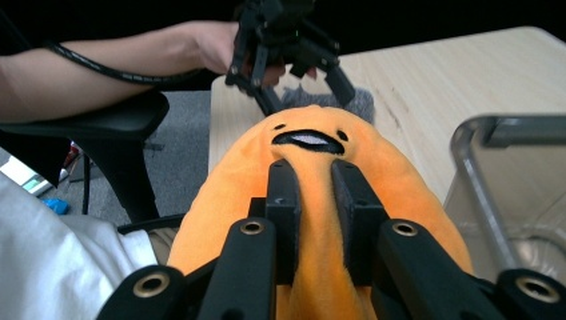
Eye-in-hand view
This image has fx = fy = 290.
camera to point 510,227 distance pls
Answer in cm.
28.3
Tell which is farther away: point 409,140 or point 187,235.
point 409,140
Distance from point 510,227 to point 187,235 (cm)?
31.6
I want to know how far point 423,143 is from the camera. Answer in cm.
37.3
What is the true 3D distance from point 136,55 to point 423,143 (cm)?
37.6
What's the depth to point 136,55 (cm)?
35.3
Need depth of point 493,23 from the camera. Answer in cm.
78.2
